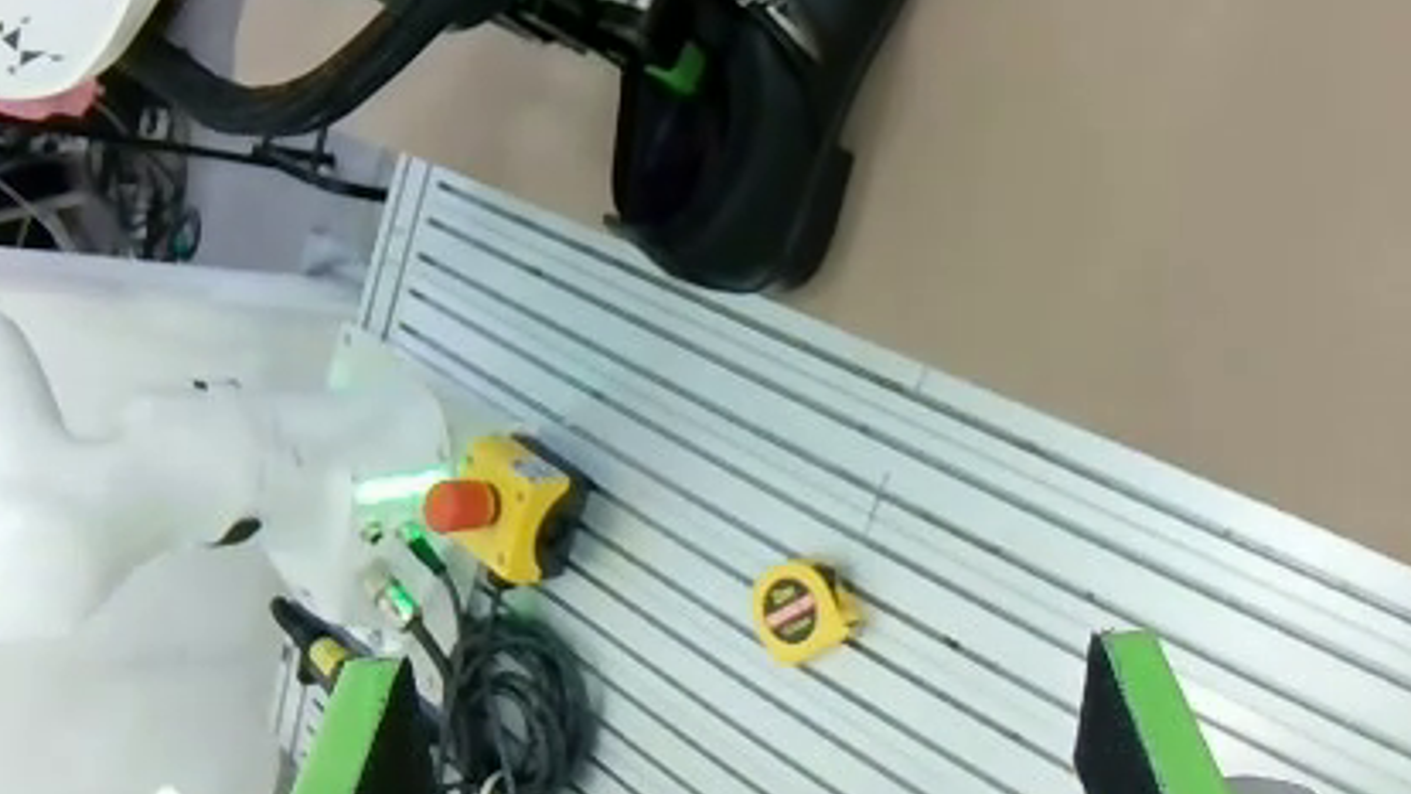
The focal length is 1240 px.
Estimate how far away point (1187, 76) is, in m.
0.47
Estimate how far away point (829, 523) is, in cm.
72.7
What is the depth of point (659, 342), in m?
0.82
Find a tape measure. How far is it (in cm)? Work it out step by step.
Location: (806, 608)
Edges: (781, 568), (824, 653)
Apparent span = sqrt((824 - 781)**2 + (653 - 568)**2) = 95 px
Physical span ~ 5.7 cm
Distance from the camera = focal length * physical span / apparent span = 1240 * 5.7 / 95 = 74.4 cm
